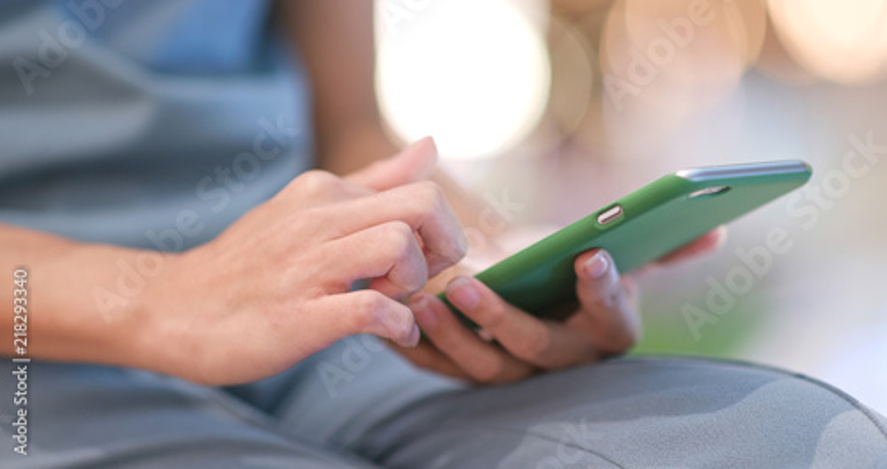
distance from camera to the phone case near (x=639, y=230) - 0.435m
